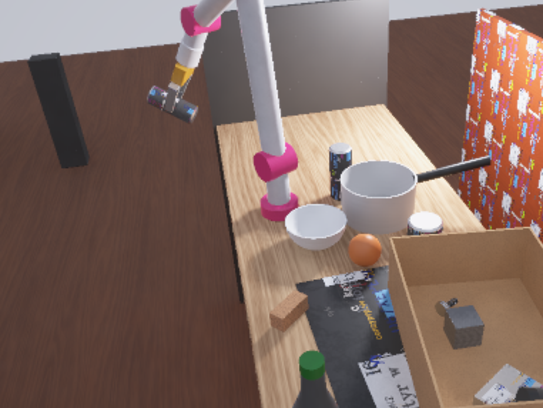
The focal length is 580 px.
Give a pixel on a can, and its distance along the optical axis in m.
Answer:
(338,166), 1.329 m

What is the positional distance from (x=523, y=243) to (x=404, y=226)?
0.281 metres

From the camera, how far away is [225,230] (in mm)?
2632

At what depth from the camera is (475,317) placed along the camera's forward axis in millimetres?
941

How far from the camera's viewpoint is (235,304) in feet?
7.222

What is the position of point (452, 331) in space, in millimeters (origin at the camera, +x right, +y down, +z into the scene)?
(302, 213, 943)

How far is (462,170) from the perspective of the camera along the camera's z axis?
49.54 inches

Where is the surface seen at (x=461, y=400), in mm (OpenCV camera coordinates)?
(290, 300, 864)

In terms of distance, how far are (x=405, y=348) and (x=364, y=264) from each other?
0.737 feet

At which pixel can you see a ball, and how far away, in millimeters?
[365,250], 1121 millimeters

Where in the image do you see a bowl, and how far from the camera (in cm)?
(315, 226), 128.2 cm

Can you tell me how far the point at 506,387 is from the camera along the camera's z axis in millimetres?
842

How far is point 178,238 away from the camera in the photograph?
260.7cm

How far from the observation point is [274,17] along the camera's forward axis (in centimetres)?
167.0

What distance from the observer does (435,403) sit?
0.750 metres

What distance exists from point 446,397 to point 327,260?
0.402 metres
